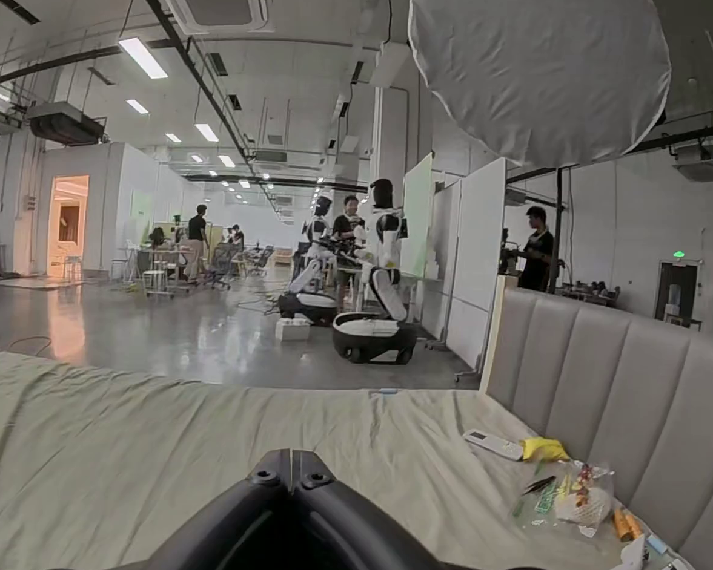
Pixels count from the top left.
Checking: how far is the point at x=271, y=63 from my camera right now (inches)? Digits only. 232.6
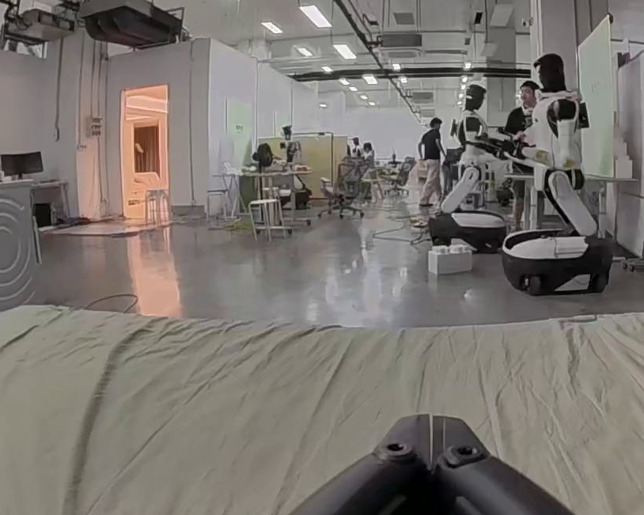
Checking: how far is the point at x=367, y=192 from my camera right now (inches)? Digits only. 271.8
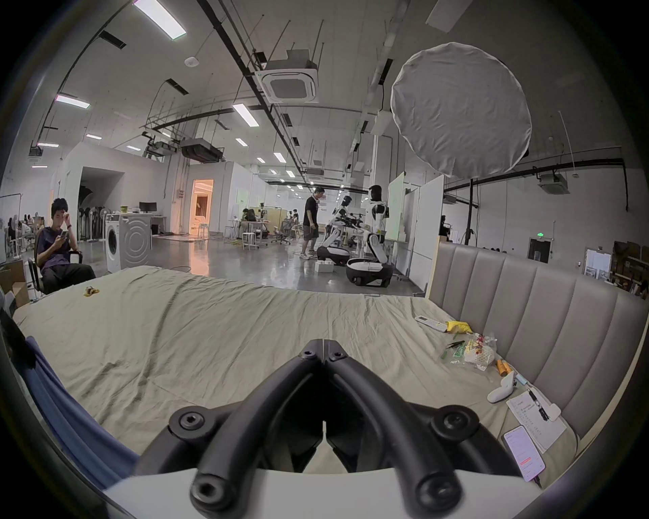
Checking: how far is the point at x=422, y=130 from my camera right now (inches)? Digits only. 34.3
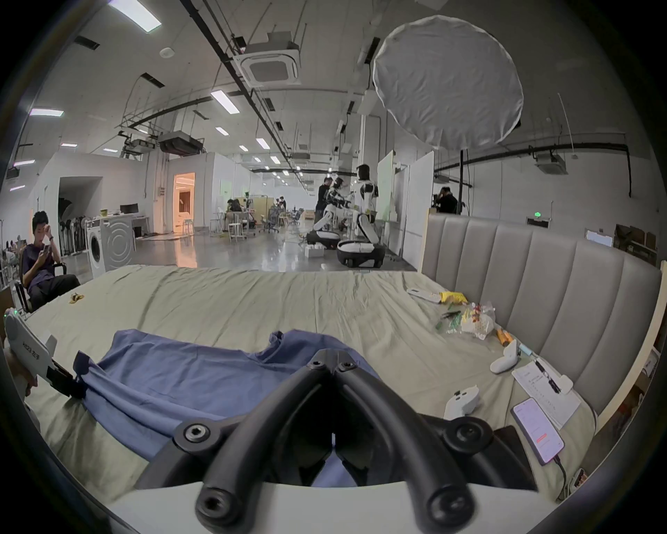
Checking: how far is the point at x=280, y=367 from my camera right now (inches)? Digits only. 13.4
